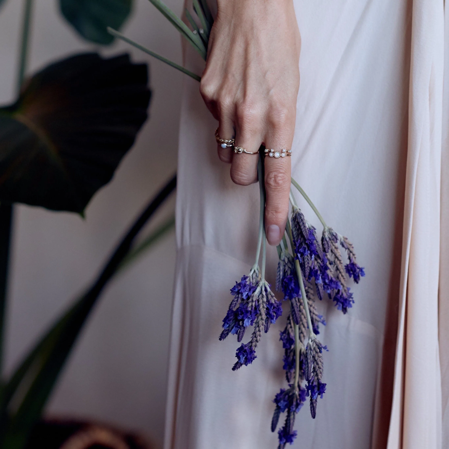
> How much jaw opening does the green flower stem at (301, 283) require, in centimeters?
Looks like 0.3 centimeters.
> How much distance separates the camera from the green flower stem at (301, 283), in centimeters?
41.8 centimeters or so.
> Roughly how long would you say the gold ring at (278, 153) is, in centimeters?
It measures roughly 1.9 centimeters.
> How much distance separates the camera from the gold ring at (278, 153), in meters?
Roughly 0.408 meters from the viewpoint.
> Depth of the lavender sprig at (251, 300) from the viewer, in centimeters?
Its depth is about 39.7 centimeters.
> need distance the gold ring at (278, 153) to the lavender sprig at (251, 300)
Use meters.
About 0.106 meters.
